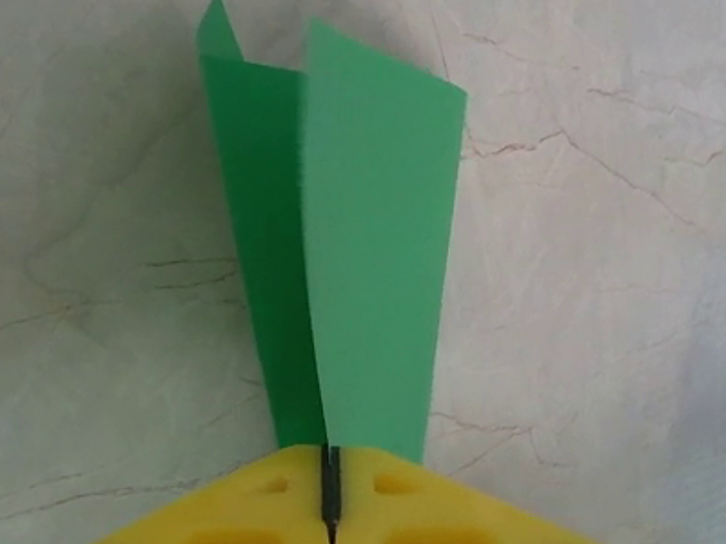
(1) I'd like the distance from the camera to the green paper sheet seen at x=367, y=252. Roughly is fine.
Solution: approx. 6 inches
(2) the depth at point x=180, y=106? Roughly is fine.
Solution: approx. 5 inches
(3) Which one is less deep in the scene, point x=670, y=49 or point x=652, y=470?
Solution: point x=670, y=49
(4) Please give distance of point x=670, y=49 from the green paper sheet seen at x=367, y=252. Roughly is fine.
Solution: approx. 5 inches
(5) I want to know how far point x=264, y=11 is from the camera. Roughly is fine.
Solution: approx. 5 inches
(6) How far off is point x=211, y=15 from whoever took this picture? Roughly is fine.
Solution: approx. 5 inches
(7) For this image, determine the depth of point x=151, y=456. Roughly is fine.
Solution: approx. 5 inches
